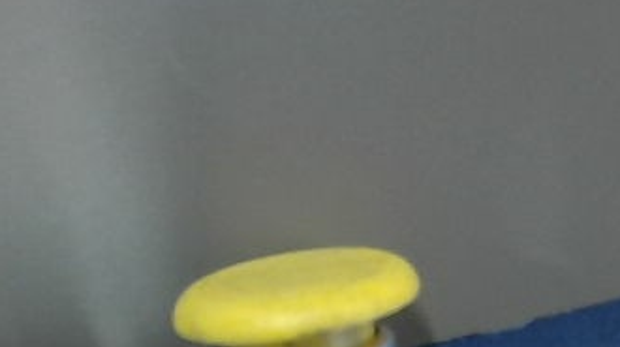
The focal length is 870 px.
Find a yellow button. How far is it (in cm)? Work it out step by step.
Location: (294, 297)
Edge pixels: (176, 314), (418, 279)
Apparent size = √((418 − 176)² + (314 − 279)²) = 245 px
Physical size ≈ 3.7 cm
Depth = focal length × physical size / apparent size = 870 × 3.7 / 245 = 13.1 cm
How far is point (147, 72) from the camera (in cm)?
15.2
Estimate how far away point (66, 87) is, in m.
0.153
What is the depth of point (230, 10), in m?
0.151
